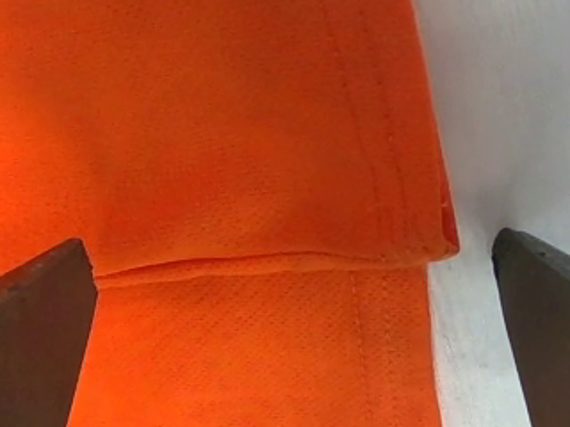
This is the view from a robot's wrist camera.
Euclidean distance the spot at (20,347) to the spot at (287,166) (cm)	6.3
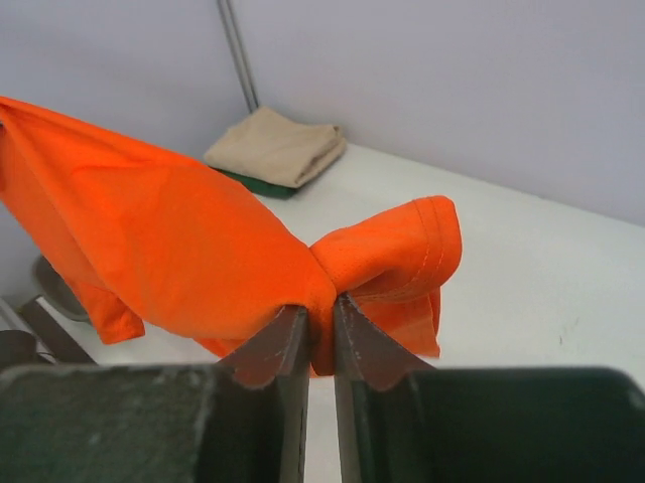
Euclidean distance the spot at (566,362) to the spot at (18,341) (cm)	73.4
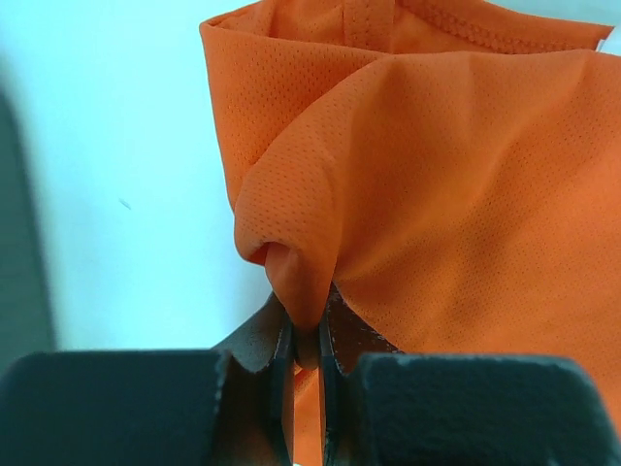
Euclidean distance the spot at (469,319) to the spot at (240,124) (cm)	11.2
